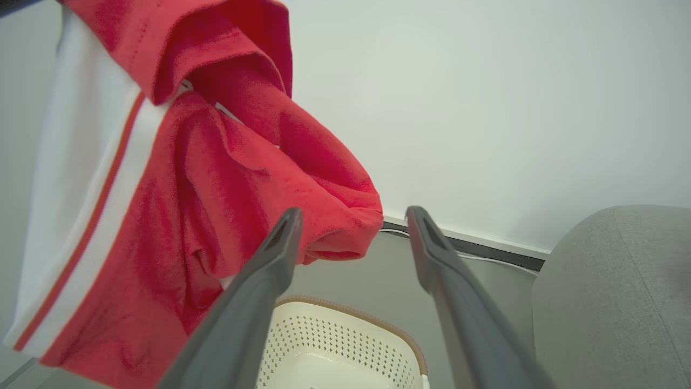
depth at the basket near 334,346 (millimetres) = 487
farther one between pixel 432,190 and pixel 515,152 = pixel 432,190
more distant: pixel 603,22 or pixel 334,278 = pixel 334,278
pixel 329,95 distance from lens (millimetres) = 627
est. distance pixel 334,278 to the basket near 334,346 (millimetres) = 181
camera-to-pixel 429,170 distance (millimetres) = 626
